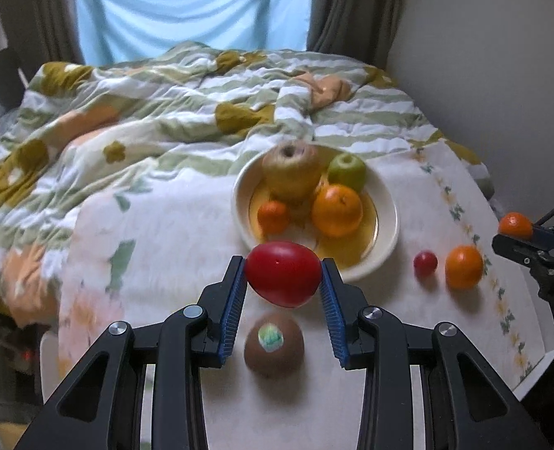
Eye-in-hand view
How far back from the lens is the red tomato at (283, 281)? I need it in cm. Answer: 10.5 centimetres
What distance is the small mandarin at (274, 216) from the camera at? I need it in cm. Answer: 26.9 centimetres
How far is the cream bowl at (389, 227) from me, looking through this camera? I need it in cm. Answer: 28.3 centimetres
Tell me: the surface at (113, 47) or the rumpled quilt at (161, 119), which is nearer the camera? Answer: the rumpled quilt at (161, 119)
If I'm looking through this camera, how far away is the cherry tomato at (425, 263)? I need it in cm. Answer: 26.3 centimetres
Measure how far the brown kiwi at (274, 346) and the green apple at (348, 170) are from each other. I need it in cm. Answer: 21.1 centimetres
I want to know how far the green apple at (348, 170) is from the camera. I need it in cm. Answer: 29.4 centimetres
